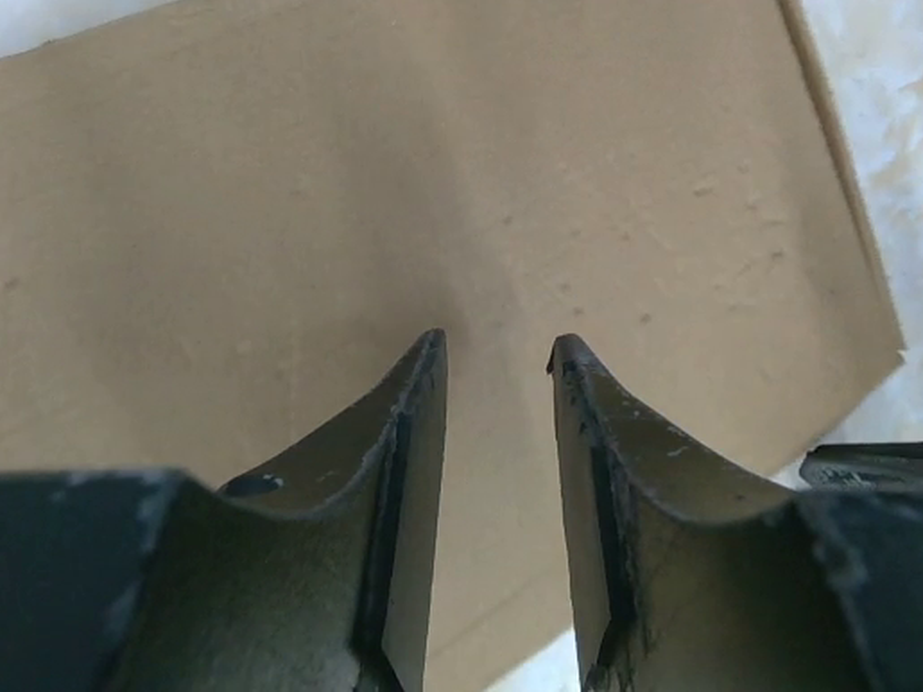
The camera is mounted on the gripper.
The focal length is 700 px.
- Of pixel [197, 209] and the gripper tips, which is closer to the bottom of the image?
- The gripper tips are nearer the bottom of the image than pixel [197, 209].
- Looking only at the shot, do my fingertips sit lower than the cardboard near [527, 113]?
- Yes.
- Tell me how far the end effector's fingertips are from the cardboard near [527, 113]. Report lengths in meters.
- 0.066 meters, roughly.
